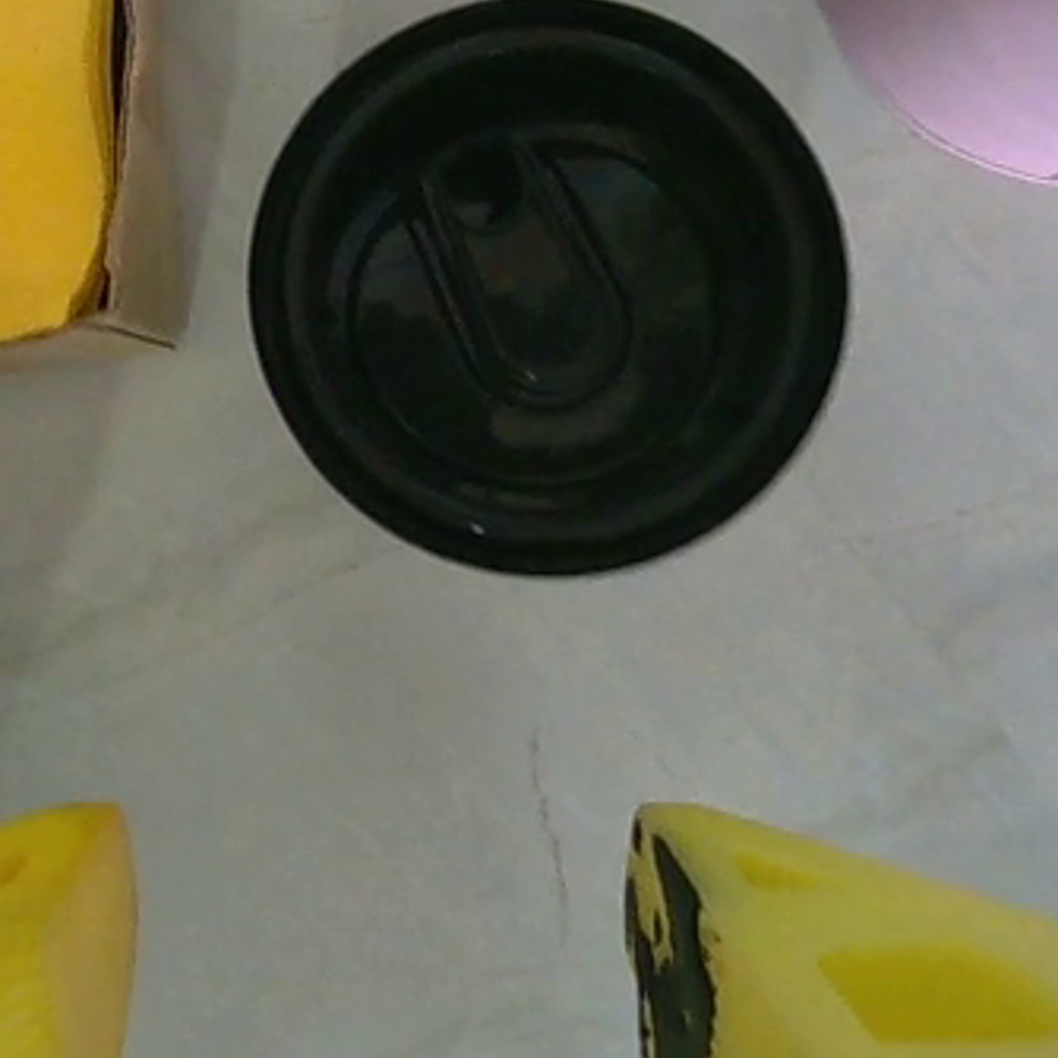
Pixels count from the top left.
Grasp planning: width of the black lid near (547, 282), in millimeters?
90
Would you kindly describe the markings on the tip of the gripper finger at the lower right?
Worn, patchy black markings
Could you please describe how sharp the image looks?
Slightly soft and grainy
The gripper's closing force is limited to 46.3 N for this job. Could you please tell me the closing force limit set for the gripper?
46.3 N
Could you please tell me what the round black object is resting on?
A pale grey surface
